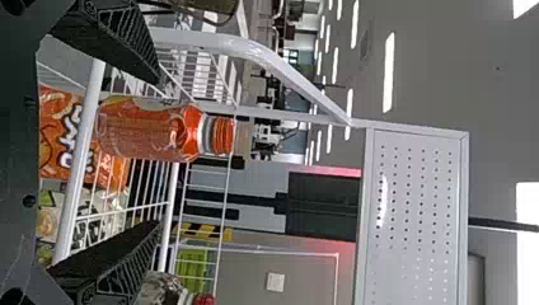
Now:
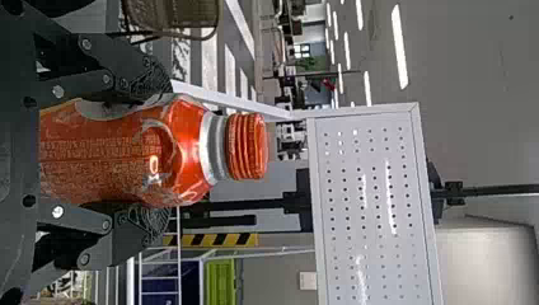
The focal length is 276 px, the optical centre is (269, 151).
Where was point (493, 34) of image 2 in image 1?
[478, 80]
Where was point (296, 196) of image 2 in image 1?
[287, 198]
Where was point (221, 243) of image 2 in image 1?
[194, 233]
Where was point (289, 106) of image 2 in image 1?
[269, 107]
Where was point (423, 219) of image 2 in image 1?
[459, 240]
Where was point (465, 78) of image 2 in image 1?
[446, 114]
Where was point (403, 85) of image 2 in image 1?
[385, 110]
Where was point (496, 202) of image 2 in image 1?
hidden
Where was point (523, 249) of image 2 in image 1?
[472, 277]
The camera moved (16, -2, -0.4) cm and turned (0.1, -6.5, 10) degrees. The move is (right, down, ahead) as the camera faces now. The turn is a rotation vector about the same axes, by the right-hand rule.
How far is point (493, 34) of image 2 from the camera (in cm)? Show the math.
Match in image 1: (478, 80)
Lens distortion: small
Corrected for the turn = (478, 80) rotated by (-0.1, 6.5, -10) degrees = (514, 32)
Shift in x = 514 - 493 = 21 px
Pixels from centre = 514 - 269 = 245 px
Depth = (focal length · move right - pixels from centre · move ahead) / shift = (276 · 16 - 245 · (-0.4)) / 21 = (4416 - (-98)) / 21 = 4514 / 21 = 215.0 cm
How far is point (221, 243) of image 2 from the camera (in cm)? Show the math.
Match in image 1: (194, 233)
Lens distortion: small
Corrected for the turn = (194, 233) rotated by (-0.1, 6.5, -10) degrees = (242, 241)
Shift in x = 242 - 221 = 21 px
Pixels from centre = 242 - 269 = -27 px
Depth = (focal length · move right - pixels from centre · move ahead) / shift = (276 · 16 - (-27) · (-0.4)) / 21 = (4416 - 10.8) / 21 = 4405.2 / 21 = 209.8 cm
